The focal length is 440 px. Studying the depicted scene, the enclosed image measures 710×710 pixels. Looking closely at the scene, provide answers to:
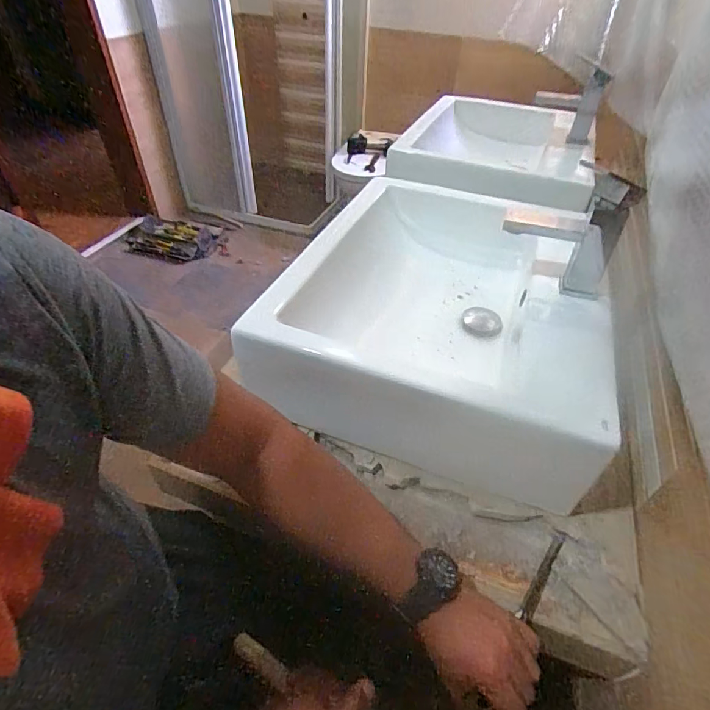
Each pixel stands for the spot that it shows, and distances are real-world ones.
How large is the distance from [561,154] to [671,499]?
0.890m

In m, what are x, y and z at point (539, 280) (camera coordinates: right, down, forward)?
(0.299, -0.121, 0.706)

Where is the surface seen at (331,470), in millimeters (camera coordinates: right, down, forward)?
(-23, 114, 429)

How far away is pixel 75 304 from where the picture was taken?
0.267m

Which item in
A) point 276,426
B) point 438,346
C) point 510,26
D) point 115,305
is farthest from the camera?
point 510,26

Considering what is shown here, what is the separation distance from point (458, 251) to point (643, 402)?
1.589 ft

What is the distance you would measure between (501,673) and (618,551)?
250 millimetres

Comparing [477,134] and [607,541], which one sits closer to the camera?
[607,541]

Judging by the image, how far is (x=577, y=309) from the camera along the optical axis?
630mm

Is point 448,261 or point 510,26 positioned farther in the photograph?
point 510,26

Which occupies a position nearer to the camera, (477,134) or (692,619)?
(692,619)

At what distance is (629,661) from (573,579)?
0.283 feet

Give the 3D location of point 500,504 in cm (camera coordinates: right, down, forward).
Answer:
(18.6, 19.2, 55.8)

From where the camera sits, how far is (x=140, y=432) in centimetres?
34.4

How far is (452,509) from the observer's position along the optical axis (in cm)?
55.8

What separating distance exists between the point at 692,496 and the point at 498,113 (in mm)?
1290

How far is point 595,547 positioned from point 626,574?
0.041 metres

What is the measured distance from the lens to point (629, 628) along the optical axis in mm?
461

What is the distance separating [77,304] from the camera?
26.8 centimetres

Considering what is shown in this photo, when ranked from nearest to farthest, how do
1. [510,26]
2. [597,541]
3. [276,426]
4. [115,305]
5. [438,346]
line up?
[115,305]
[276,426]
[597,541]
[438,346]
[510,26]

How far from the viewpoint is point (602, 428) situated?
462 millimetres

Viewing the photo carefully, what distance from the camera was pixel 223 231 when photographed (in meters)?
2.574

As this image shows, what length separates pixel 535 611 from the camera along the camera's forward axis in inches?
19.10
